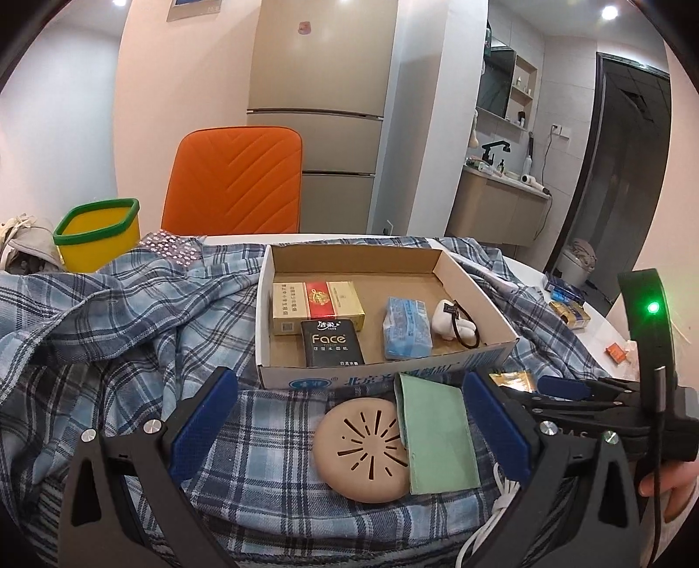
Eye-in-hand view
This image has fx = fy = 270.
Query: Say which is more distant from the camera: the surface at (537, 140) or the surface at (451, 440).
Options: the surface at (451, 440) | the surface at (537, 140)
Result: the surface at (537, 140)
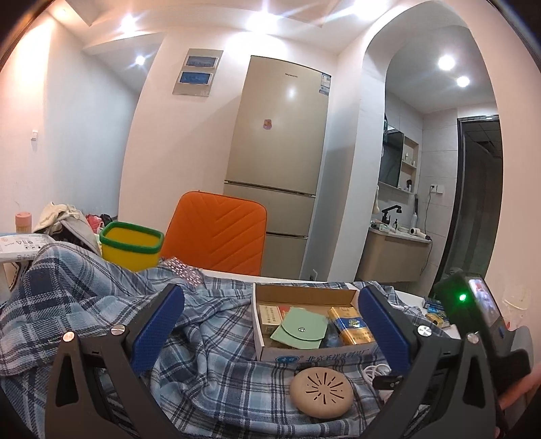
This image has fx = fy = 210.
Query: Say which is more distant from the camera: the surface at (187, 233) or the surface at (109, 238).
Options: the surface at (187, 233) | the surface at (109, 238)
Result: the surface at (187, 233)
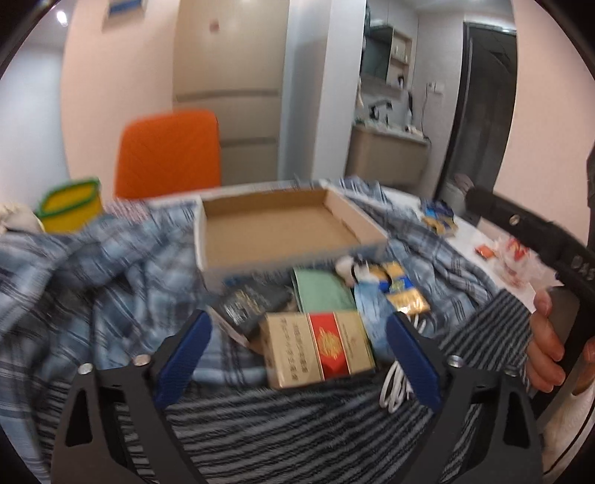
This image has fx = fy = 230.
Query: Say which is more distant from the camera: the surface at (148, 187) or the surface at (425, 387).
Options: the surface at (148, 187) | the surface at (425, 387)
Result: the surface at (148, 187)
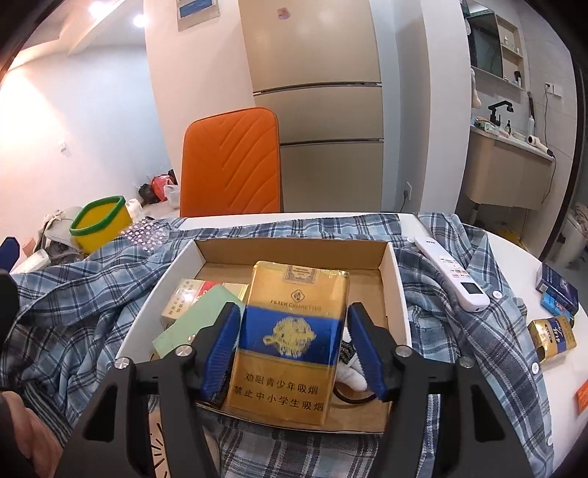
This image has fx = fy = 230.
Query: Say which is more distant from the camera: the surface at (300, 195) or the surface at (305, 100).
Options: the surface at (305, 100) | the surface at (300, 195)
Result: the surface at (300, 195)
